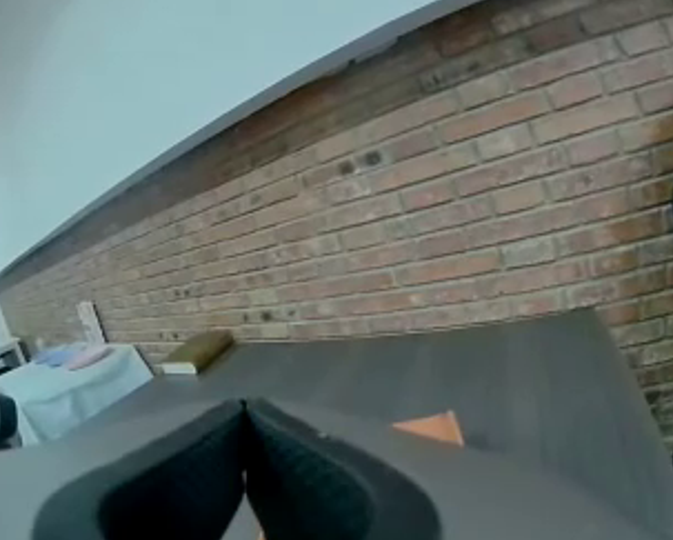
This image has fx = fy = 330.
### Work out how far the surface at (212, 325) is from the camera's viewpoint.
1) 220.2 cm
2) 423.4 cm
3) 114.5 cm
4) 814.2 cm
3

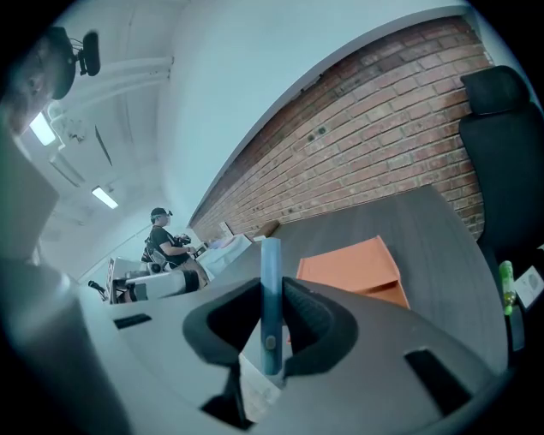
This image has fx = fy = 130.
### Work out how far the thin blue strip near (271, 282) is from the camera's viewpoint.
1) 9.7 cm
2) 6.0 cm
1

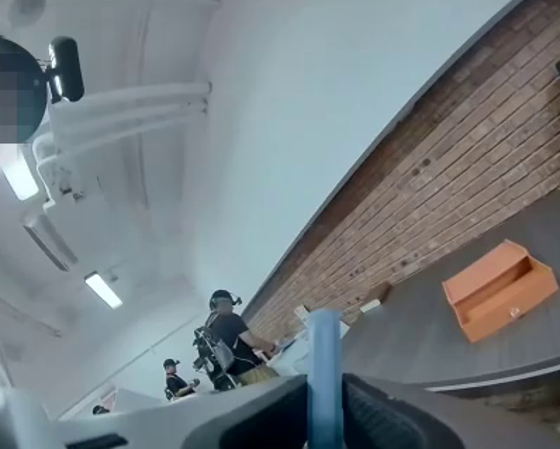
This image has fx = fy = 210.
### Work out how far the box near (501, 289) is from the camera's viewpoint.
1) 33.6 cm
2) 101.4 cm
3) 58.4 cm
1

